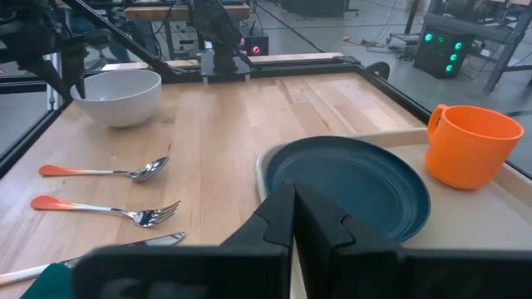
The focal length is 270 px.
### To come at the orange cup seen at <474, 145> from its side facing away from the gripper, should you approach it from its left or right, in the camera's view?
Right.

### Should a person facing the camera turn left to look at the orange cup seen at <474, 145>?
Yes.

